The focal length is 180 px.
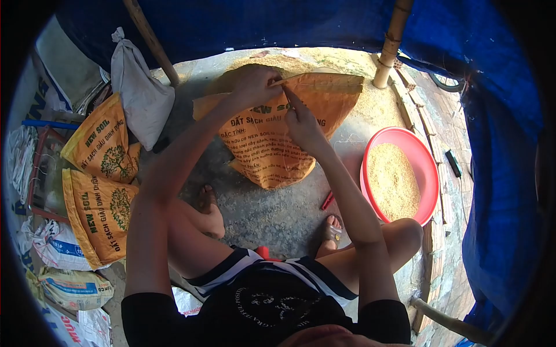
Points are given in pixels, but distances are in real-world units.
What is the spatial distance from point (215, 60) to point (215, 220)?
101.5cm

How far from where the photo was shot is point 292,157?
54.6 centimetres

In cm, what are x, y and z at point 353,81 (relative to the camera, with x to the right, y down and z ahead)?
(17.3, -20.5, 33.4)

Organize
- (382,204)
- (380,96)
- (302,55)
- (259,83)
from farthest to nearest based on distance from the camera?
1. (302,55)
2. (380,96)
3. (382,204)
4. (259,83)

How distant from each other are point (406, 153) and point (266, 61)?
96.2 cm

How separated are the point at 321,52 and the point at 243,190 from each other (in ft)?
3.474

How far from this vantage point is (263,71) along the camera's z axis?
284mm

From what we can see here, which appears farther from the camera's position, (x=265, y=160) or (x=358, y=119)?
(x=358, y=119)

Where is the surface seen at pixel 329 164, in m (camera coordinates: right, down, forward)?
(0.090, -0.013, 0.291)

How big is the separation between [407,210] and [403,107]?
0.610 m

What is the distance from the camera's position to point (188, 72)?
951 mm

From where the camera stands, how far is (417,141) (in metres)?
0.649

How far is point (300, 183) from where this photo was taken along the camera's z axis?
728 mm

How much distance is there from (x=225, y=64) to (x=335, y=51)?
0.775 m

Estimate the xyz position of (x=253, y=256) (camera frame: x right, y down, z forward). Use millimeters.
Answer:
(-67, 246, 479)

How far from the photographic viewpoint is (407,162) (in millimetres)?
750

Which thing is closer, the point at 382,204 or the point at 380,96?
the point at 382,204

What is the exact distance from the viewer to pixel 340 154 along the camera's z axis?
78.1 centimetres

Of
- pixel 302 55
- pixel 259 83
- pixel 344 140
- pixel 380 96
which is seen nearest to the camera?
pixel 259 83

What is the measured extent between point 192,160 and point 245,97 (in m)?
0.136

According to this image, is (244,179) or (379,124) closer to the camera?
(244,179)

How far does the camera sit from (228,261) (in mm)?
393

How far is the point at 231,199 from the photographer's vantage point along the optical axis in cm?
70.7
